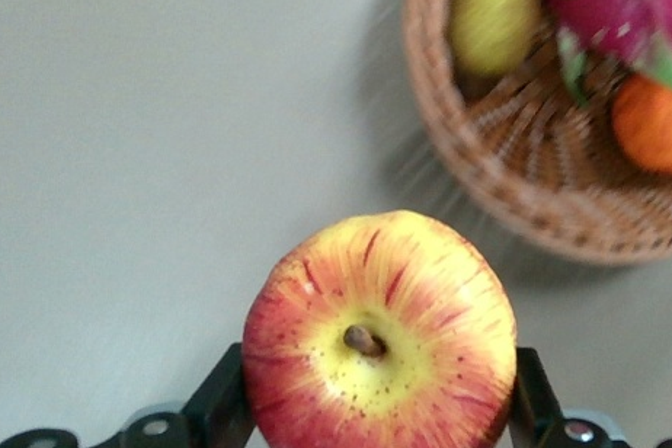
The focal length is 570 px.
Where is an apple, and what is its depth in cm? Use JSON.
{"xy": [380, 354], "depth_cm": 12.8}
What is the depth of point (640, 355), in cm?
36.9
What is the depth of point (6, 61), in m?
0.304
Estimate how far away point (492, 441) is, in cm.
12.8
